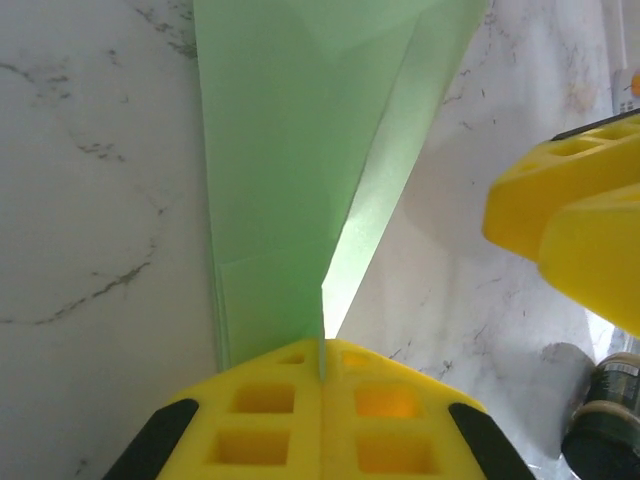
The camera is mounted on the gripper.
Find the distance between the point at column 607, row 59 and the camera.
approx. 347 millimetres

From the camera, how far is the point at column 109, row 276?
approx. 67 millimetres

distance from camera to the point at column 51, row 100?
approx. 61 millimetres

